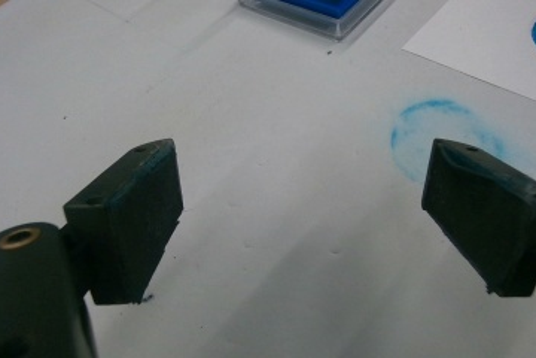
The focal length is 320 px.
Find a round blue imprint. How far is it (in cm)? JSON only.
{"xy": [435, 118], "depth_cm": 15.0}
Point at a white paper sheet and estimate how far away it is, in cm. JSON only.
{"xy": [523, 45], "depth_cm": 16.3}
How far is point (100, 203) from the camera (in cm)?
6.7
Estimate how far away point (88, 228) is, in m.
0.068
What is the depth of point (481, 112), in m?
0.147
